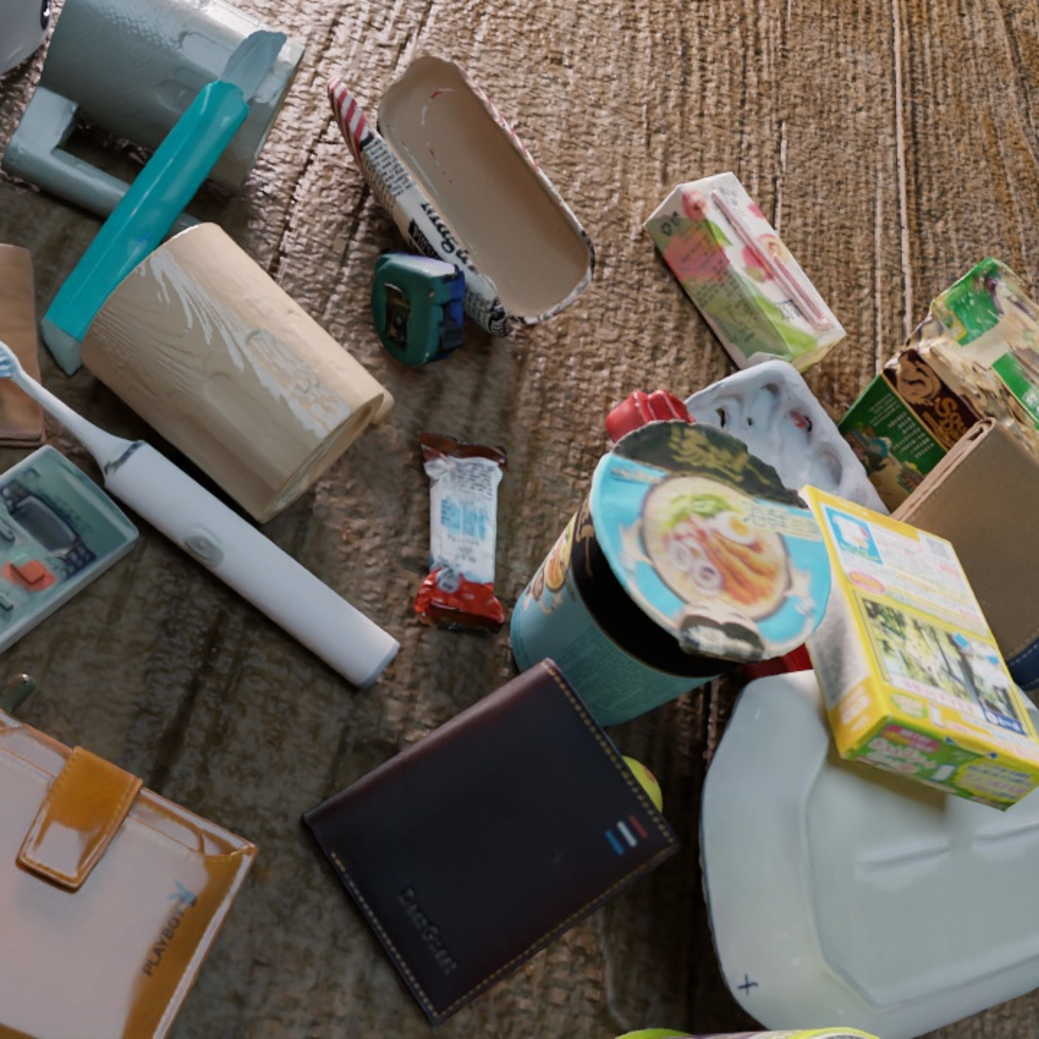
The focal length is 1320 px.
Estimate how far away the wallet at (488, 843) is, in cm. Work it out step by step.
Edges: (366, 922), (620, 754)
True size: about 12.3 cm
Size in pixels = sqrt((620 - 366)^2 + (922 - 754)^2) = 305 px
Depth = focal length * true size / size in pixels = 1320 * 12.3 / 305 = 53.2 cm
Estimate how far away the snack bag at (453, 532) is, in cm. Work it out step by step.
Edges: (465, 442), (459, 629)
True size: about 8.7 cm
Size in pixels = sqrt((465 - 459)^2 + (629 - 442)^2) = 187 px
Depth = focal length * true size / size in pixels = 1320 * 8.7 / 187 = 61.4 cm
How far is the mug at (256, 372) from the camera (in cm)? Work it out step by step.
Edges: (128, 275), (328, 469)
True size: about 12.4 cm
Size in pixels = sqrt((328 - 128)^2 + (469 - 275)^2) = 279 px
Depth = focal length * true size / size in pixels = 1320 * 12.4 / 279 = 58.7 cm
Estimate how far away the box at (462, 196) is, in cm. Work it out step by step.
Edges: (334, 77), (523, 326)
True size: about 16.0 cm
Size in pixels = sqrt((523 - 334)^2 + (326 - 77)^2) = 313 px
Depth = focal length * true size / size in pixels = 1320 * 16.0 / 313 = 67.5 cm
